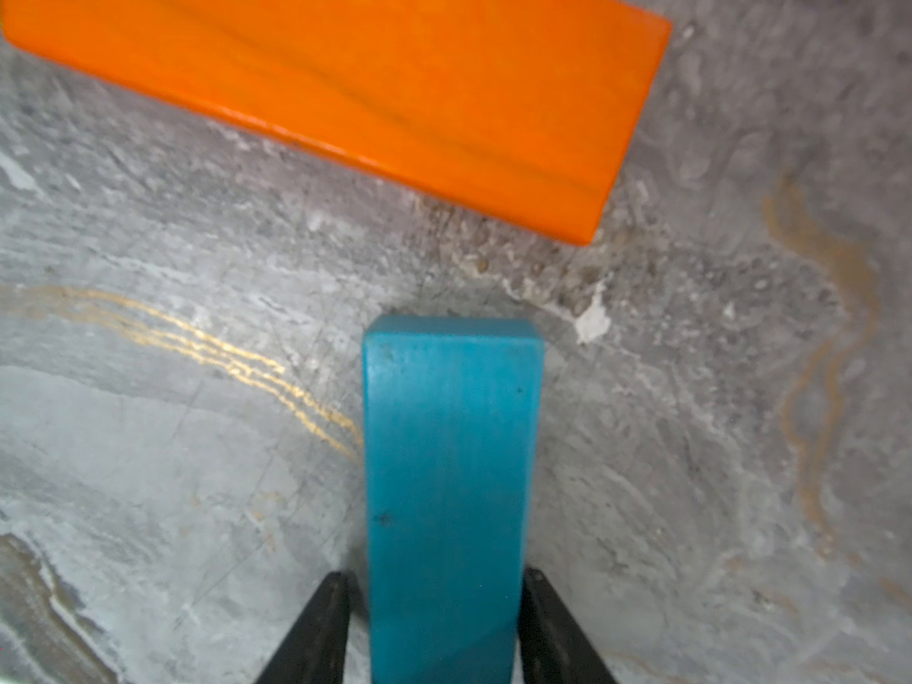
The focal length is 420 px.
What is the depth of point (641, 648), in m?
0.099
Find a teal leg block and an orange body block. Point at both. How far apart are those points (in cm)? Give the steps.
Teal leg block: pixel (450, 370), depth ≈ 6.8 cm
Orange body block: pixel (471, 90), depth ≈ 5.9 cm
Difference across the image ≈ 3.7 cm
Depth difference = 6.8 − 5.9 = 0.9 cm
Total distance = √(difference across the image² + depth difference²) = √(3.7² + 0.9²) = 3.8 cm
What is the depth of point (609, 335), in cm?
8.0
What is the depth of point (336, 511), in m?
0.094
